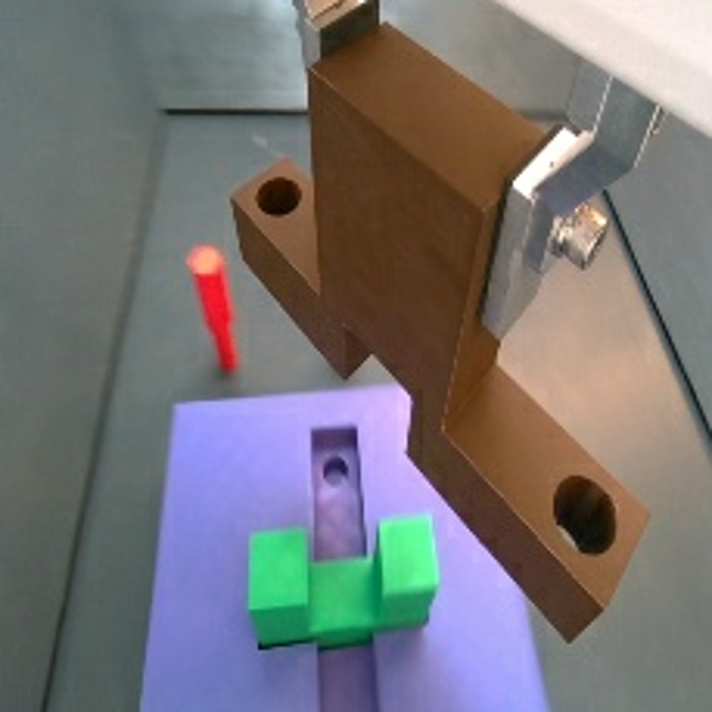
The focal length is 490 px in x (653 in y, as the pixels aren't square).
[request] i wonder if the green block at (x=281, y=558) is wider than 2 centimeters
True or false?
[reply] True
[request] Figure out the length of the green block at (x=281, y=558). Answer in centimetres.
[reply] Roughly 5.7 centimeters
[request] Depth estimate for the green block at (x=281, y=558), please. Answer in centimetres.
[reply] Roughly 25.8 centimeters
